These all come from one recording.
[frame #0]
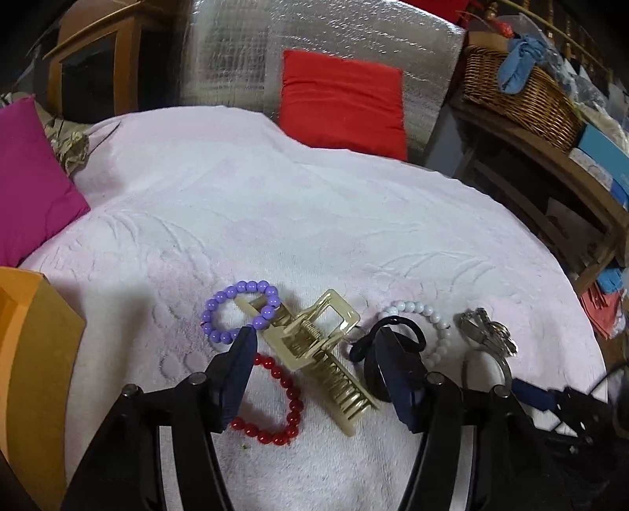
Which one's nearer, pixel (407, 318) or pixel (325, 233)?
pixel (407, 318)
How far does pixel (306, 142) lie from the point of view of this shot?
578 mm
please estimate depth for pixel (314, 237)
248 mm
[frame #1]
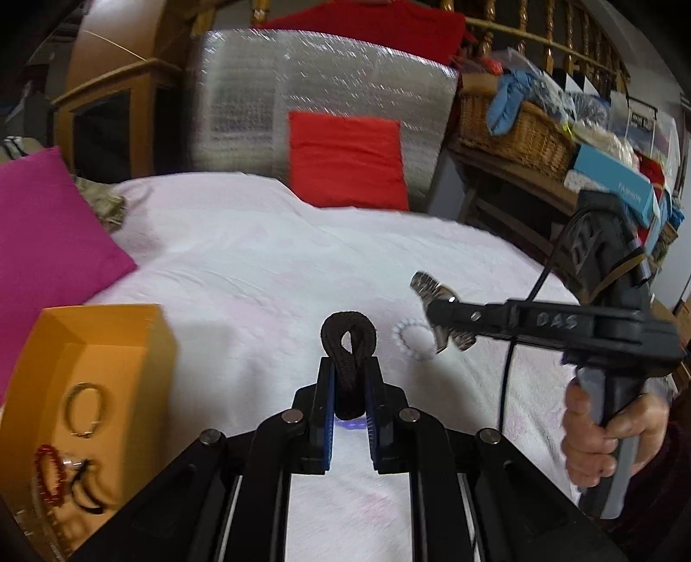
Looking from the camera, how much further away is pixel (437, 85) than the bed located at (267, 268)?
359 mm
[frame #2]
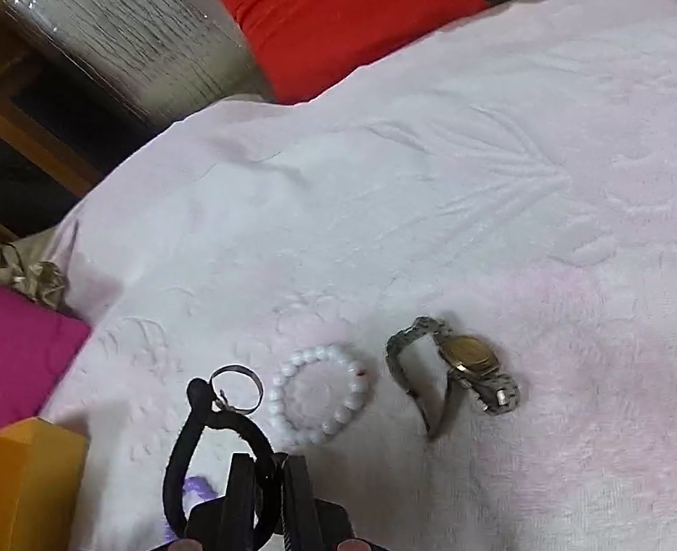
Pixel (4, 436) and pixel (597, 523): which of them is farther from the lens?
pixel (4, 436)
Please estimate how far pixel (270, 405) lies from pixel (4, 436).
429 mm
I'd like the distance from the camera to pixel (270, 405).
268 mm
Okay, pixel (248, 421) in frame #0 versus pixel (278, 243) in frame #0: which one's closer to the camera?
pixel (248, 421) in frame #0
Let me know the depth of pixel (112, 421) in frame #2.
361 mm
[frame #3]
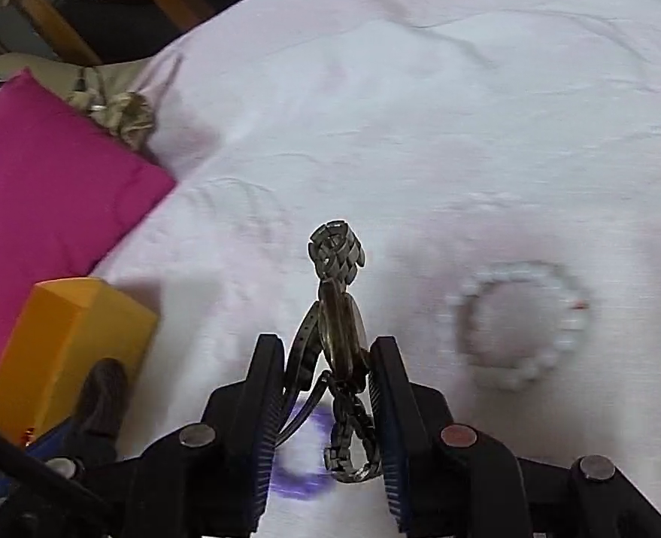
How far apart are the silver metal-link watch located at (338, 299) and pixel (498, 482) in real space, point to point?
73 mm
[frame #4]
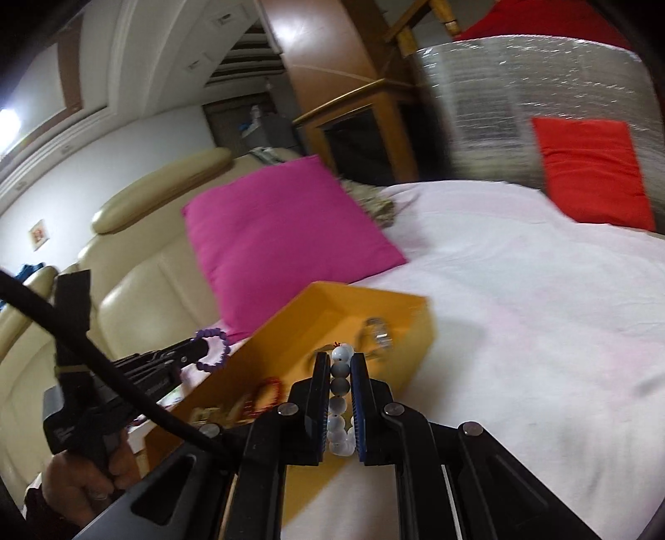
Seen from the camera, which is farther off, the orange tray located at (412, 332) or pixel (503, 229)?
pixel (503, 229)
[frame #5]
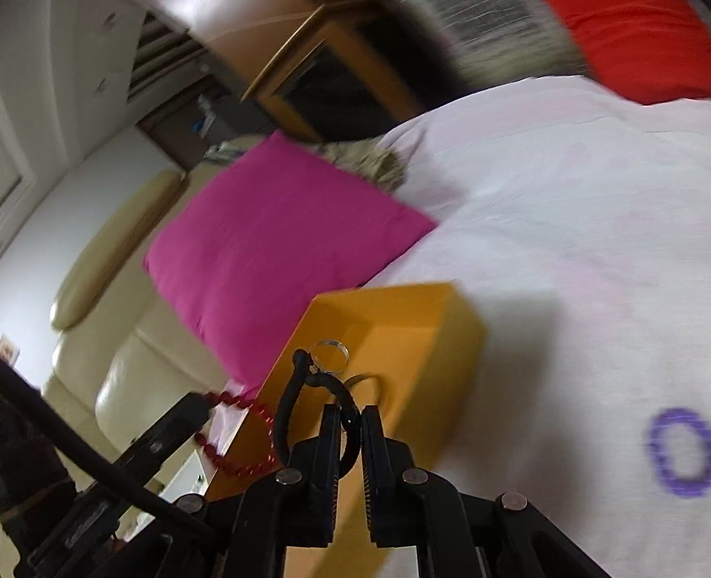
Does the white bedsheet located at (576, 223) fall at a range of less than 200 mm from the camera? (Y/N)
N
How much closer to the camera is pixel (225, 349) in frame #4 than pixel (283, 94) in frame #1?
459 mm
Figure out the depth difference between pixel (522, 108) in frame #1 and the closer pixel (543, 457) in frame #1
334 mm
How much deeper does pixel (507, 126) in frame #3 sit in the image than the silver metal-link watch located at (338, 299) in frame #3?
147 mm
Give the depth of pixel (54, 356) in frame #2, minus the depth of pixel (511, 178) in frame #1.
-175 mm
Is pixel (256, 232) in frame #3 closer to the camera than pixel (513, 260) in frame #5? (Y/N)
N
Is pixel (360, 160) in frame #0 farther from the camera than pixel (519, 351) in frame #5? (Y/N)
Y
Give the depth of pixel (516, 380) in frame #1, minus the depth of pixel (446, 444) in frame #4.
212 mm
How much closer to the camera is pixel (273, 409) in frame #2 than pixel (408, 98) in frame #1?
531 mm
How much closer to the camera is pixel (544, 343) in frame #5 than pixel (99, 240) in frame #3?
313 mm
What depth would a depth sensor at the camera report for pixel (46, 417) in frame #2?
469 mm
